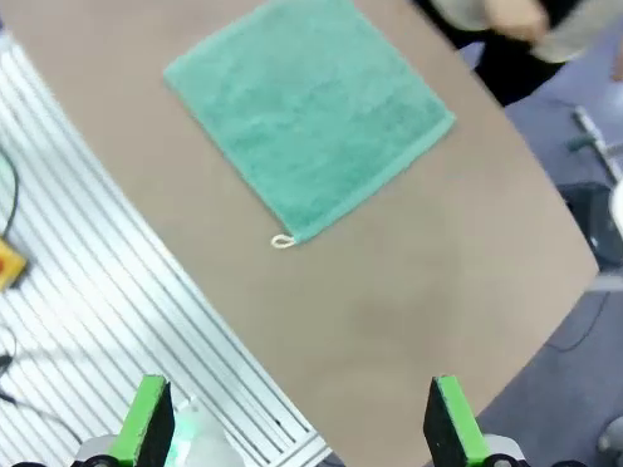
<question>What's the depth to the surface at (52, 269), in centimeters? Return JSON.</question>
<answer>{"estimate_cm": 69.5}</answer>
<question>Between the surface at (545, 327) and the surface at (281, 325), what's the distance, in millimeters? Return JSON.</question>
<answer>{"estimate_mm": 471}</answer>
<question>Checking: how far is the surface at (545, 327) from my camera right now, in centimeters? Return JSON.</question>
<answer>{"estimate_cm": 72.4}</answer>
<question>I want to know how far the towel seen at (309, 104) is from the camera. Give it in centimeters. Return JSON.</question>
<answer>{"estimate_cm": 67.7}</answer>
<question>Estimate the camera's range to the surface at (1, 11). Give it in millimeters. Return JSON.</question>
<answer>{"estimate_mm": 592}</answer>
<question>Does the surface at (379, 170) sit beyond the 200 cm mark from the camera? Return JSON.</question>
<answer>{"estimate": false}</answer>
